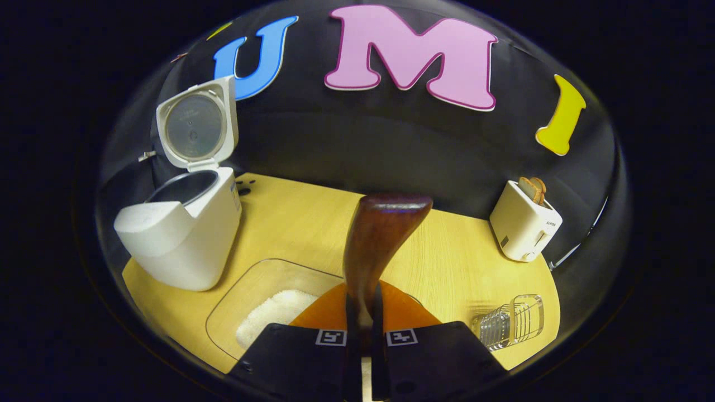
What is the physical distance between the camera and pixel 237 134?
297 mm

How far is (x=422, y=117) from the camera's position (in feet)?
1.056

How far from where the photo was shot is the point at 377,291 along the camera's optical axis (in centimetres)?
11.6

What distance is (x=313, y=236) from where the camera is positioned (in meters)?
0.400

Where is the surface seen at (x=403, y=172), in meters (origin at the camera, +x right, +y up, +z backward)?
(0.115, 0.100, -0.458)

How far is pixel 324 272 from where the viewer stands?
1.026 feet

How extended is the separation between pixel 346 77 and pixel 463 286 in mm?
531

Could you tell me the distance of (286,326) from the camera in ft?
0.210

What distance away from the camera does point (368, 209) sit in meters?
0.078

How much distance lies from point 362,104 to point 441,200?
0.377m

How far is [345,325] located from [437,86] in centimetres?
41.7

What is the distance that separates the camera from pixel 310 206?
50.1 centimetres

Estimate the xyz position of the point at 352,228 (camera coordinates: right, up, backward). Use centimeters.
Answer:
(-0.3, -1.2, -8.5)

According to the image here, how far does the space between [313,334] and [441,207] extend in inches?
21.48

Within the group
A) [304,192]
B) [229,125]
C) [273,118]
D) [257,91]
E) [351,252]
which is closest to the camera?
[351,252]

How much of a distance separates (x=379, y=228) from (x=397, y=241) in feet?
0.042

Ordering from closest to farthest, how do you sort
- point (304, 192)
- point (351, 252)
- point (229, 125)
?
point (351, 252), point (229, 125), point (304, 192)

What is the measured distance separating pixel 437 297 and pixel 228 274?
41.9 centimetres

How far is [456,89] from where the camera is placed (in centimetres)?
24.3

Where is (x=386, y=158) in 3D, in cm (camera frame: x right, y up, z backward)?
(6.8, 13.6, -43.4)

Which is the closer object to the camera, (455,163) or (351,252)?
(351,252)

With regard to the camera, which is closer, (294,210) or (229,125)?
(229,125)

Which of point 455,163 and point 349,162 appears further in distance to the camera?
point 349,162
